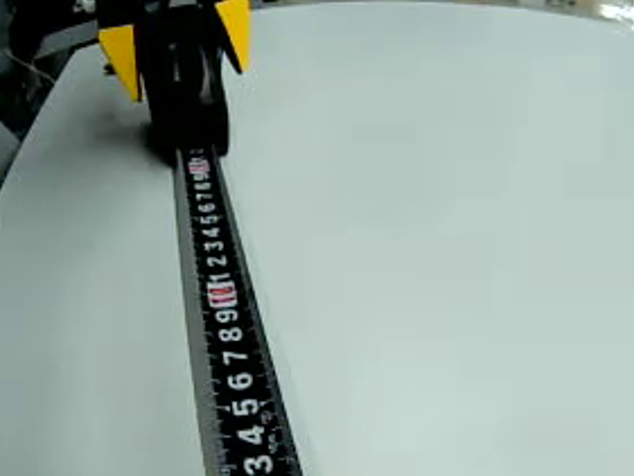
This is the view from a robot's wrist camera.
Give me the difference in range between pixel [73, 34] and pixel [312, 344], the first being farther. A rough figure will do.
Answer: 759 mm
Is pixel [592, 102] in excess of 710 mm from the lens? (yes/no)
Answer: No
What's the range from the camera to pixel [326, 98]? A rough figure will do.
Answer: 329 mm
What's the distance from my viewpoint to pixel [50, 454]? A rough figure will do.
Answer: 137 mm
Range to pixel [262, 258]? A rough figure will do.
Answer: 209 mm
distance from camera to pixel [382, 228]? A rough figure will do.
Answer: 222 mm
